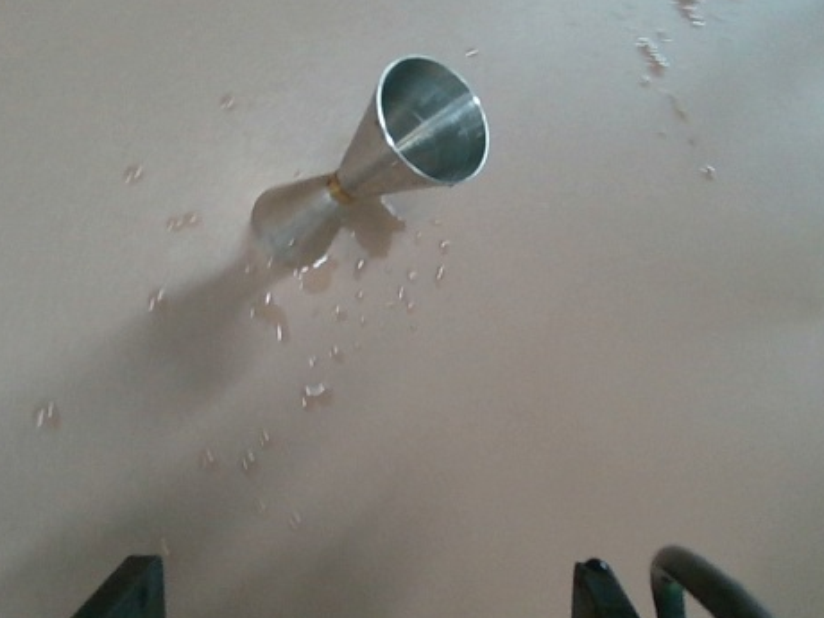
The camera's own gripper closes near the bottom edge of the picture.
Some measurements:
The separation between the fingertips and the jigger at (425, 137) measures 16.9 cm.
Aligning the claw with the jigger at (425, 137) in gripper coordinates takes 1.5 cm to the right and 12.7 cm up.
